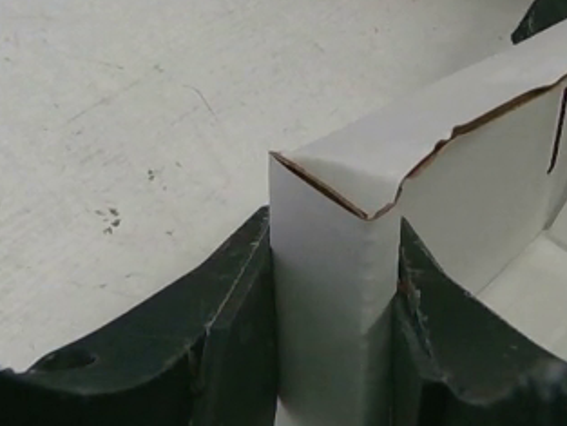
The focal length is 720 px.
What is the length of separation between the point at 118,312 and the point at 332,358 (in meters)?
0.168

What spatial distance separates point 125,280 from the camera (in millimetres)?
281

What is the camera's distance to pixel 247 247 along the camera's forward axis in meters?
0.121

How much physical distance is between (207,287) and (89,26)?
269 millimetres

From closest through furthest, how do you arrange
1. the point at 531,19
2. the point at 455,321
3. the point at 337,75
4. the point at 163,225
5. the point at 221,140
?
the point at 455,321 < the point at 531,19 < the point at 163,225 < the point at 221,140 < the point at 337,75

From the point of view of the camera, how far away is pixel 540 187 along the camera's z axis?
0.738ft

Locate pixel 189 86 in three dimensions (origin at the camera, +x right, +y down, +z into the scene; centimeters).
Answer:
(-4.3, -5.9, 33.1)

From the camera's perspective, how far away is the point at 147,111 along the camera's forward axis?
0.321 meters

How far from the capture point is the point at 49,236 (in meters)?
0.285

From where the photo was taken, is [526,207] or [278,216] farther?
[526,207]

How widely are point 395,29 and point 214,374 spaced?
1.035 feet

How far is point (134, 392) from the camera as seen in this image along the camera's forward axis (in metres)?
0.059

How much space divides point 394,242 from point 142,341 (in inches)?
1.67

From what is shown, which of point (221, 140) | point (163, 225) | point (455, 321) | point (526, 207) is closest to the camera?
point (455, 321)

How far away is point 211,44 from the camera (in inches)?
13.59

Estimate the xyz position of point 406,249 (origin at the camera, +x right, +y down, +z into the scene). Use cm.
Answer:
(2.0, 0.6, 11.8)

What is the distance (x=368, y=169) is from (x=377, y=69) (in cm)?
25.7

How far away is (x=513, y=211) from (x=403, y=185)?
4.81 inches

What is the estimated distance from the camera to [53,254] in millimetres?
282

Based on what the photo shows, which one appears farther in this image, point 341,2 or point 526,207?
point 341,2

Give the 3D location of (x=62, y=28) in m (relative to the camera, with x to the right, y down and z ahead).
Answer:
(-0.103, -0.086, 0.337)

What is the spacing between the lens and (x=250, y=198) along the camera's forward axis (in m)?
0.305

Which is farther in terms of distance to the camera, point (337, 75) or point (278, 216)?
point (337, 75)
